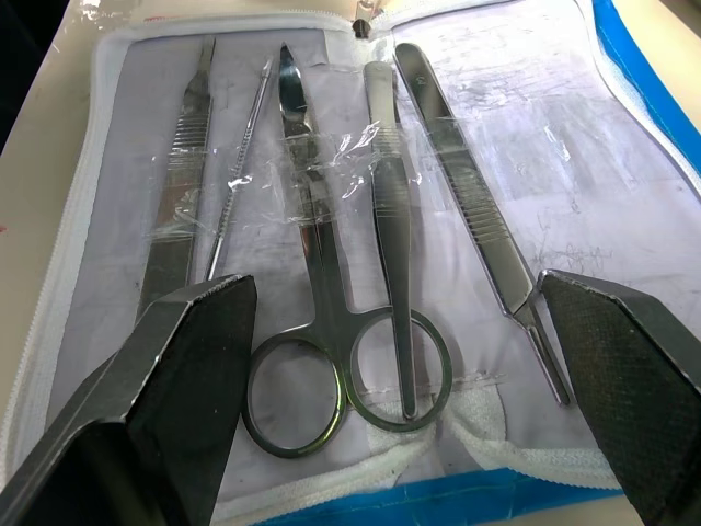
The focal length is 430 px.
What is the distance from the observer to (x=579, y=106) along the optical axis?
0.135 meters

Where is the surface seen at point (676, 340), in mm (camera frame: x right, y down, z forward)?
(47, 12, 62)

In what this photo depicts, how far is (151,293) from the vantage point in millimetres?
107

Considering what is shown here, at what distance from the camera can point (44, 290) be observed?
0.109m

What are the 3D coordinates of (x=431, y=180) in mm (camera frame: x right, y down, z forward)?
(23, -22, 123)

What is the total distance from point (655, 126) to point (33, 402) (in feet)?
0.594

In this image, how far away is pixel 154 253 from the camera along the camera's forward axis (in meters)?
0.113

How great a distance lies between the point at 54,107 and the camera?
15.3 centimetres

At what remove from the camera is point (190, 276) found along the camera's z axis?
0.358 ft

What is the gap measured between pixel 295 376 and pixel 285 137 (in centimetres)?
7.5

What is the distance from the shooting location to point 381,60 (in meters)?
0.152

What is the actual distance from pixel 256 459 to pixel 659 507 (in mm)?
69

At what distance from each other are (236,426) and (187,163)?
0.080m

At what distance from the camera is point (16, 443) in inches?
3.63

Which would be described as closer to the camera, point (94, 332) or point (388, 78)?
point (94, 332)

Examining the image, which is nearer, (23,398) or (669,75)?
(23,398)

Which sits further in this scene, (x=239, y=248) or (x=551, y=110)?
(x=551, y=110)

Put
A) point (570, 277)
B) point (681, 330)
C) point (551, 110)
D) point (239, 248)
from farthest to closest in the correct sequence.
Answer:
point (551, 110) → point (239, 248) → point (570, 277) → point (681, 330)

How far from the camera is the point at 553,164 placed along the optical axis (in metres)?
0.124

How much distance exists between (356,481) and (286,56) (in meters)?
0.136

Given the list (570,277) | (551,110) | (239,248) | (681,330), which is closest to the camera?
(681,330)

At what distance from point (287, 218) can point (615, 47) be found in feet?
0.417

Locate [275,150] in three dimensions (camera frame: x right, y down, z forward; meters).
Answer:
(-0.023, -0.033, 0.131)
